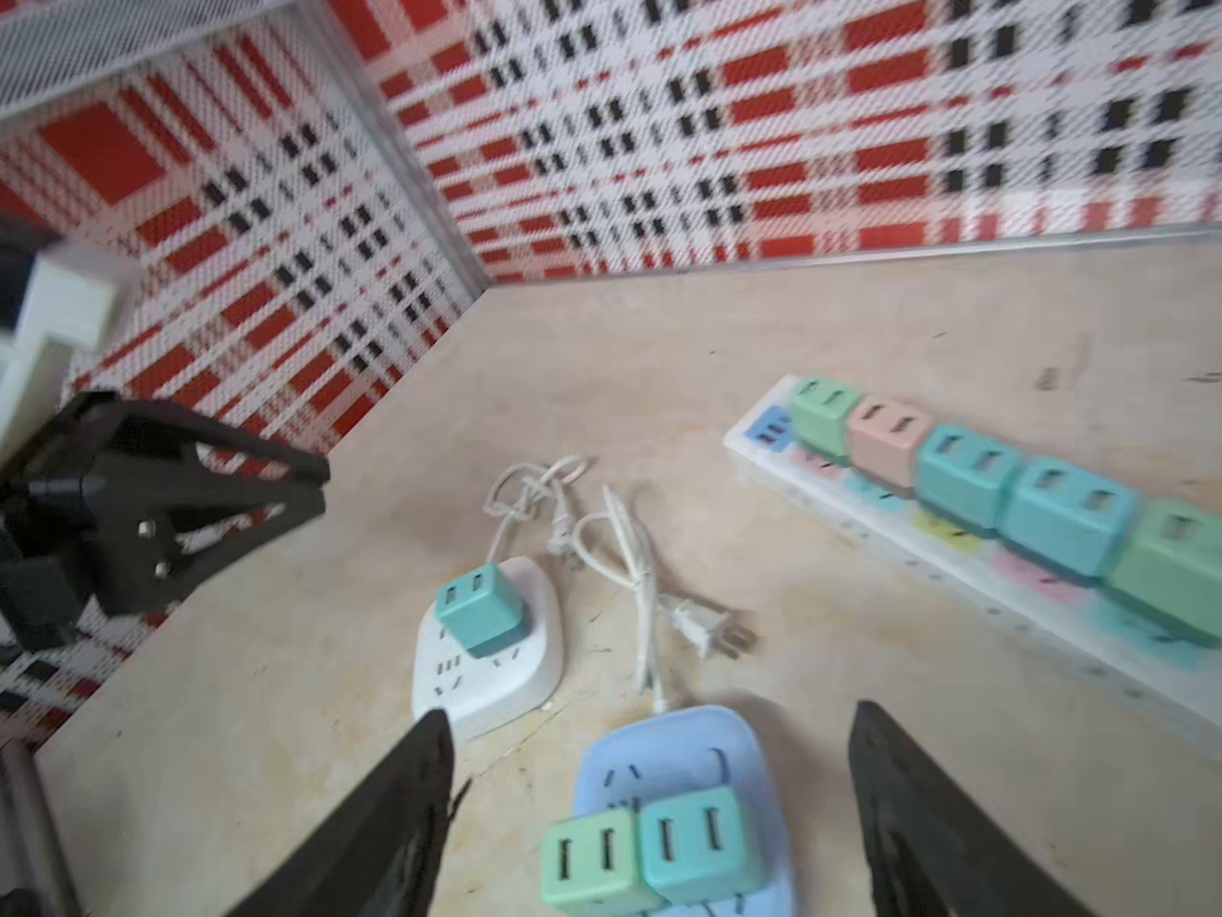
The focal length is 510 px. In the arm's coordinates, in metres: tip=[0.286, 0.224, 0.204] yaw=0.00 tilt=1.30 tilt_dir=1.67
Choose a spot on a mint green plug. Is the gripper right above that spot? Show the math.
Mint green plug: at (591, 851)
Where the gripper would land: (790, 900)
Error right in the image ≈ -0.068 m
Error up in the image ≈ 0.011 m
Image right, in the arm's axes = (cos(yaw), sin(yaw)) = (cos(0.00), sin(0.00)) = (1.000, 0.000)
Image up, in the arm's axes = (-sin(yaw), cos(yaw)) = (0.000, 1.000)
Move = error right × image right + error up × image up = -0.068 × (1.000, 0.000) + 0.011 × (0.000, 1.000) = (-0.068, 0.011) m
Target = tip + move = (0.286, 0.224) + (-0.068, 0.011) = (0.218, 0.235) m
Length of the move = √((-0.068)² + 0.011²) = 0.069 m
Lined up (within 0.02 m)? 0.069 ≥ 0.02, so no
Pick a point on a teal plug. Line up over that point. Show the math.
Teal plug: at (484, 616)
Where the gripper would land: (790, 900)
Error right in the image ≈ -0.153 m
Error up in the image ≈ 0.128 m
Image right, in the arm's axes = (cos(yaw), sin(yaw)) = (cos(0.00), sin(0.00)) = (1.000, 0.000)
Image up, in the arm's axes = (-sin(yaw), cos(yaw)) = (0.000, 1.000)
Move = error right × image right + error up × image up = -0.153 × (1.000, 0.000) + 0.128 × (0.000, 1.000) = (-0.153, 0.128) m
Target = tip + move = (0.286, 0.224) + (-0.153, 0.128) = (0.133, 0.352) m
Length of the move = √((-0.153)² + 0.128²) = 0.199 m
Lined up to begin with (within 0.02 m)? 0.199 ≥ 0.02, so no
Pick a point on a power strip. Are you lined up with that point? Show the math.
Power strip: at (489, 689)
Where the gripper would land: (790, 900)
Error right in the image ≈ -0.165 m
Error up in the image ≈ 0.103 m
Image right, in the arm's axes = (cos(yaw), sin(yaw)) = (cos(0.00), sin(0.00)) = (1.000, 0.000)
Image up, in the arm's axes = (-sin(yaw), cos(yaw)) = (0.000, 1.000)
Move = error right × image right + error up × image up = -0.165 × (1.000, 0.000) + 0.103 × (0.000, 1.000) = (-0.165, 0.103) m
Target = tip + move = (0.286, 0.224) + (-0.165, 0.103) = (0.121, 0.327) m
Length of the move = √((-0.165)² + 0.103²) = 0.195 m
Lined up (within 0.02 m)? 0.195 ≥ 0.02, so no
